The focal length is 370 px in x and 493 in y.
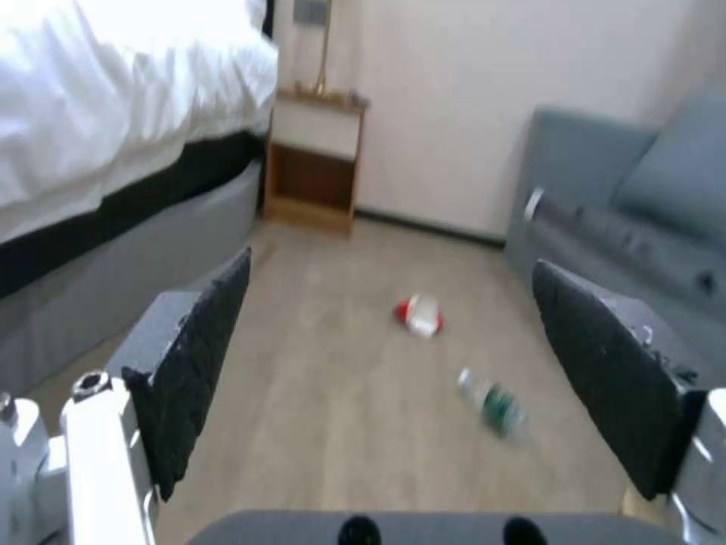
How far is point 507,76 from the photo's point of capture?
1802 millimetres

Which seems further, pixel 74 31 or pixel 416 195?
pixel 416 195

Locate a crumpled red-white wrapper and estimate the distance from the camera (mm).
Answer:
[420,315], 1131 mm

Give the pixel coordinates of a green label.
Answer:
[491, 402]

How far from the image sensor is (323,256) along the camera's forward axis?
4.798 ft

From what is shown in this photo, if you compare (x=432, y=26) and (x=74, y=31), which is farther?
(x=432, y=26)

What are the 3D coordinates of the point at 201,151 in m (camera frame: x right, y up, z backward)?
(-0.466, 0.261, -1.060)

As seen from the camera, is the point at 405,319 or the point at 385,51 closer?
the point at 405,319

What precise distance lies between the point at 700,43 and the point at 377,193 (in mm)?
1602

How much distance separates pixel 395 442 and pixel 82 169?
0.657m

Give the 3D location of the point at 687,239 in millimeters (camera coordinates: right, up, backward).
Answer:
(1139, 86, -1277)

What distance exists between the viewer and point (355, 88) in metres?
1.860

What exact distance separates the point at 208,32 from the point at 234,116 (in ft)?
0.717

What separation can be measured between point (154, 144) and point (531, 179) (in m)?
1.621

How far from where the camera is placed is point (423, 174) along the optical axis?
1934 mm

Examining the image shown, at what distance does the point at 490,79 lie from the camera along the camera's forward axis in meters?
1.810

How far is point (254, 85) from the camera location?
1251mm

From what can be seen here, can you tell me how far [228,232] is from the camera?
1223 millimetres

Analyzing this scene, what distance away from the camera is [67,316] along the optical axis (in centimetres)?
69.9
